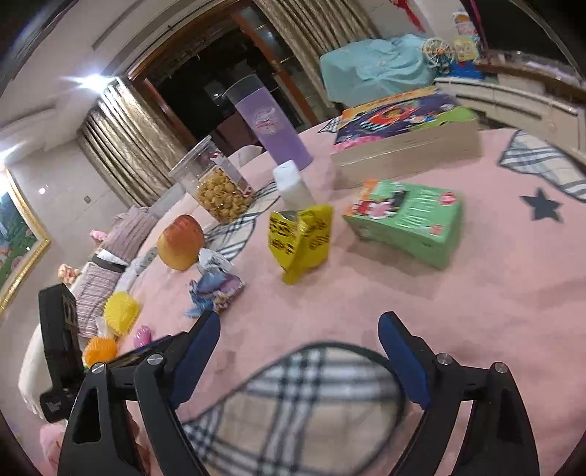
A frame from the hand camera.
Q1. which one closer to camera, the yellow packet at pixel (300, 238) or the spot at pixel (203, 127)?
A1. The yellow packet at pixel (300, 238).

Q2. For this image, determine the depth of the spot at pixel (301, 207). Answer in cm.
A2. The depth is 23.6 cm.

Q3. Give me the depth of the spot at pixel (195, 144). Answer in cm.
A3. The spot at pixel (195, 144) sits about 224.4 cm away.

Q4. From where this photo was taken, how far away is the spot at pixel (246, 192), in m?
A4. The camera is 0.389 m from the spot at pixel (246, 192).

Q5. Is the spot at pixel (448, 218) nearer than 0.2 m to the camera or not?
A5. Yes

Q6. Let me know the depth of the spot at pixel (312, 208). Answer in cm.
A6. That's 16.9 cm.

